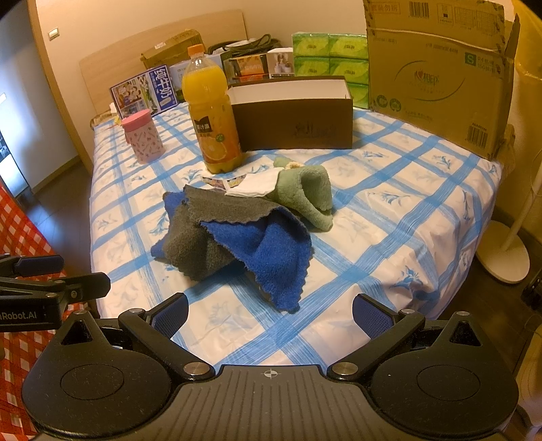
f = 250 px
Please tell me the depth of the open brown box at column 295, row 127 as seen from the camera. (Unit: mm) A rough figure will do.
509
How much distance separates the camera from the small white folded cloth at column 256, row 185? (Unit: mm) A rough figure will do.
372
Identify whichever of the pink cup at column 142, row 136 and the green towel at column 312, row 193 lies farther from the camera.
pink cup
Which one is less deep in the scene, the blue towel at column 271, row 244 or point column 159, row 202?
blue towel at column 271, row 244
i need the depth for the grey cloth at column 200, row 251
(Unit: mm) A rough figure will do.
293
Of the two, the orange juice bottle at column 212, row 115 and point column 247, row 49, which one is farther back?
point column 247, row 49
